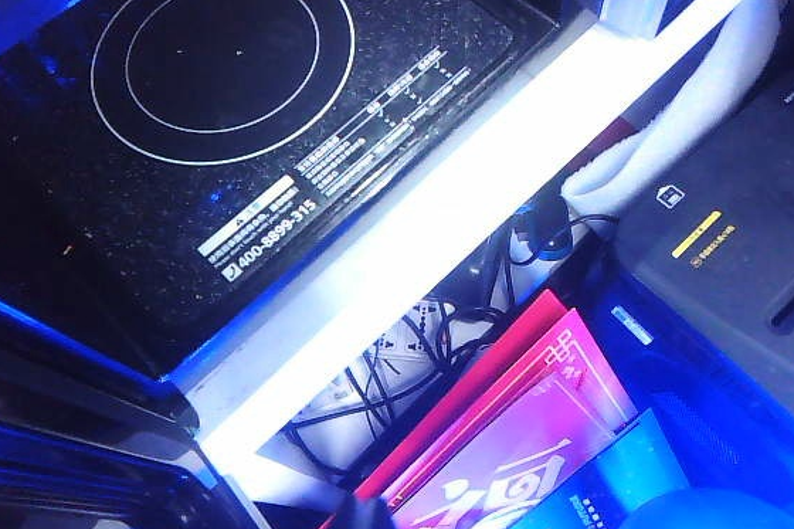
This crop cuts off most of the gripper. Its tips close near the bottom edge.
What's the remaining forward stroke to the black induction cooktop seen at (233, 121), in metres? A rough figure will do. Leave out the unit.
0.29
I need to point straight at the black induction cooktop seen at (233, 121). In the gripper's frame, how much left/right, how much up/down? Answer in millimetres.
105 to the left and 35 down
